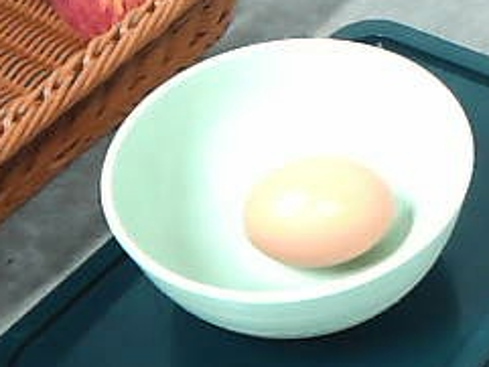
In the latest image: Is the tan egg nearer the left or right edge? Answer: Right.
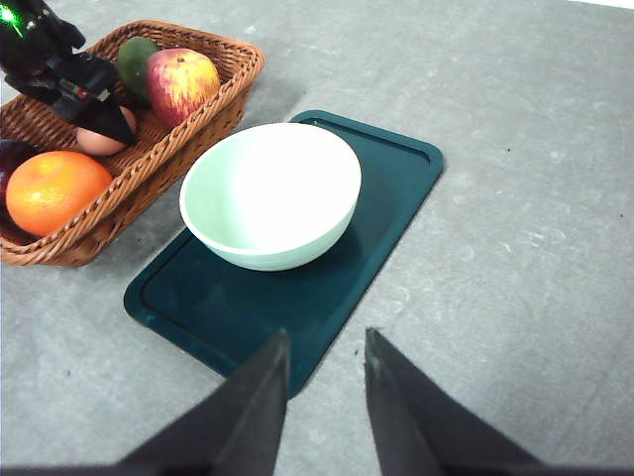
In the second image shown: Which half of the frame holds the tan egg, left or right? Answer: Left.
